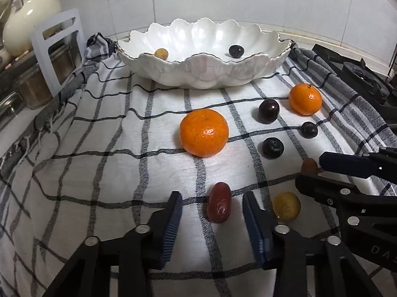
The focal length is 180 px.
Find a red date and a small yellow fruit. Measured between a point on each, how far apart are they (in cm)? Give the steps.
Red date: pixel (219, 206), depth ~ 12.2 cm
Small yellow fruit: pixel (287, 205), depth ~ 11.7 cm
Gap across the image ~ 4.9 cm
Depth gap = 12.2 - 11.7 = 0.5 cm
Distance = sqrt(gap across the image**2 + depth gap**2) = sqrt(4.9**2 + 0.5**2) = 4.9 cm
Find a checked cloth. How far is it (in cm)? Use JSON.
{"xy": [112, 170], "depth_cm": 15.2}
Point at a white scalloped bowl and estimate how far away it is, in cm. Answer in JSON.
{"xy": [202, 69], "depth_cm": 17.4}
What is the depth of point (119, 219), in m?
0.12
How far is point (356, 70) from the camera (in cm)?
26.1
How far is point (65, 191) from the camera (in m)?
0.13
